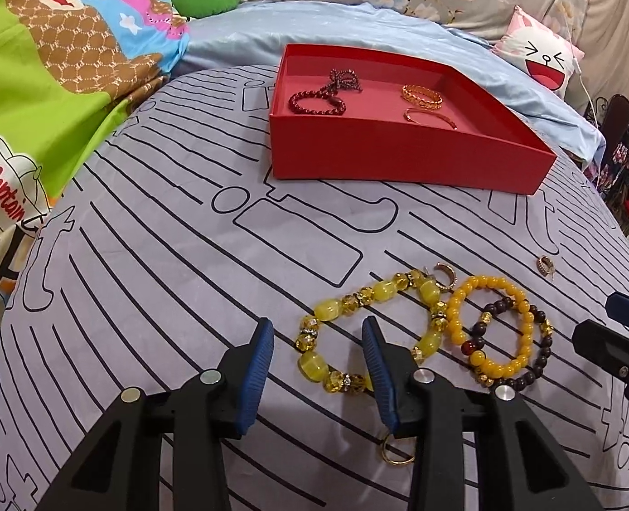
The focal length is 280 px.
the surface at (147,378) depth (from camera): 10.6cm.
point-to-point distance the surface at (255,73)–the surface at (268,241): 31.0cm.
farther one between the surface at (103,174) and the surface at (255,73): The surface at (255,73).
